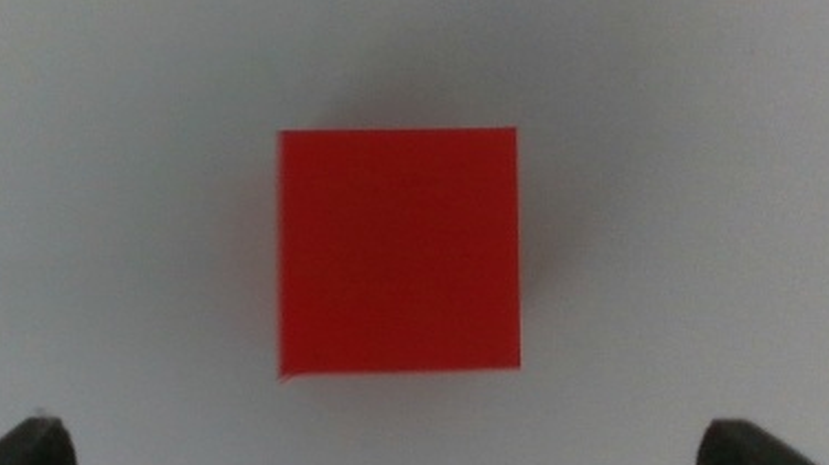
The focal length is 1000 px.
### Width across the red cube, please. In metres, please. Just the number.
0.050

